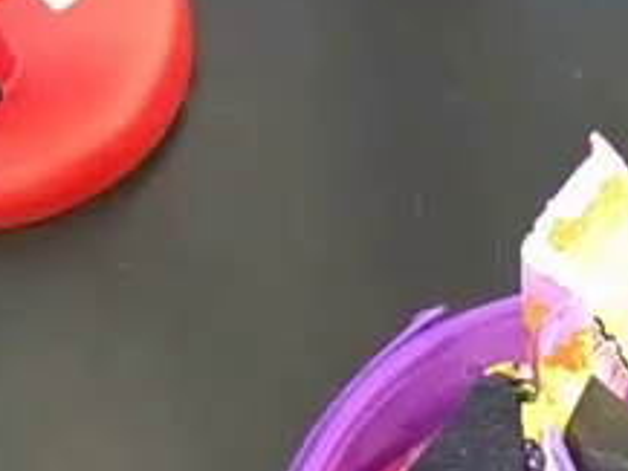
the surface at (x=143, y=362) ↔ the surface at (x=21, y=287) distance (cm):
5.0
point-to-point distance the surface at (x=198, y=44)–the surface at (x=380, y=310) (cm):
12.4
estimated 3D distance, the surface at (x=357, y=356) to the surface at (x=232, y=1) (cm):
14.9
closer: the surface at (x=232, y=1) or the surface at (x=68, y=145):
surface at (x=68, y=145)
